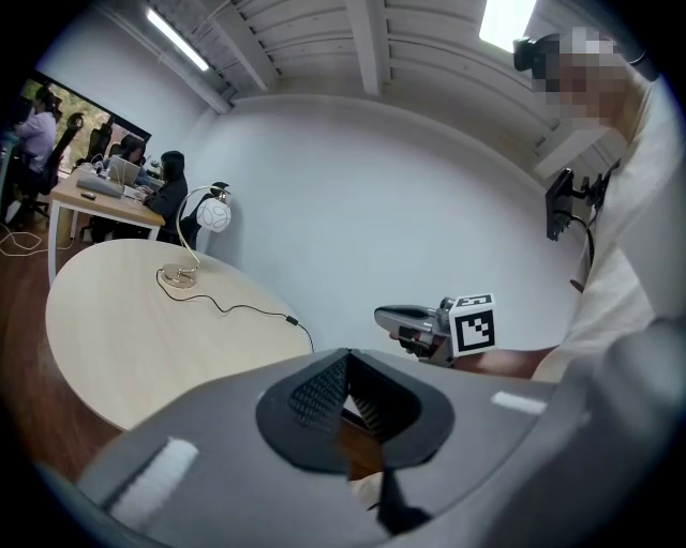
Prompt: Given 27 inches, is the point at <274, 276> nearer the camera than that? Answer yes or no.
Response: no

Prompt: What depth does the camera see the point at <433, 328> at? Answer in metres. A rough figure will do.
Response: ~0.23 metres

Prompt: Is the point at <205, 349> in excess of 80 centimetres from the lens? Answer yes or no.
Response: no

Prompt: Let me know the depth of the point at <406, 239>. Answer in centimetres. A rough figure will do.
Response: ~110 centimetres

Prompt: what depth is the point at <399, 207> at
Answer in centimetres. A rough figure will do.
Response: ~113 centimetres

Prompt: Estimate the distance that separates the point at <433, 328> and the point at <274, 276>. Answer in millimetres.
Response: ~1277 millimetres

